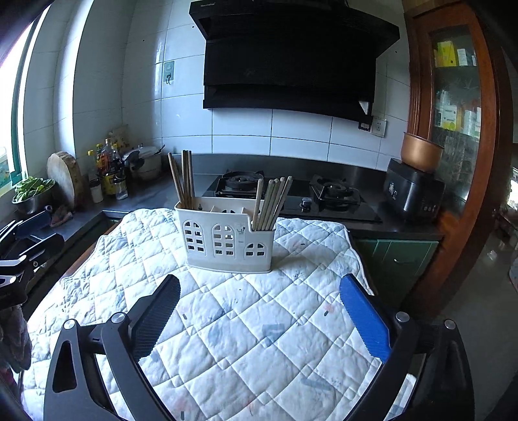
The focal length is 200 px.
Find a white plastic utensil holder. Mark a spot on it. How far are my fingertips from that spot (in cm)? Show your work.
Where the fingertips would meet: at (259, 275), depth ≈ 12.9 cm
White plastic utensil holder: at (220, 240), depth ≈ 38.2 cm
Forward = object depth − fingertip depth = 38.2 − 12.9 = 25.3 cm
Right of the fingertips ≈ -7.4 cm
Down from the fingertips ≈ 0.2 cm
Total distance = √(forward² + right² + down²) = √(25.3² + (-7.4)² + 0.2²) = 26.4 cm
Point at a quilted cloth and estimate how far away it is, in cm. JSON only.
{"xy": [272, 345], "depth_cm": 27.4}
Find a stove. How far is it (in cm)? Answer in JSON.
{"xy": [320, 198], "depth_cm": 83.6}
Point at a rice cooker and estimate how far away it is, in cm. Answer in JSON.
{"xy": [142, 161], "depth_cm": 89.4}
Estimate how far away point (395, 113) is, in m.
0.86
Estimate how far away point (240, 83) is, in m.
0.82
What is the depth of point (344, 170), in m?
1.05
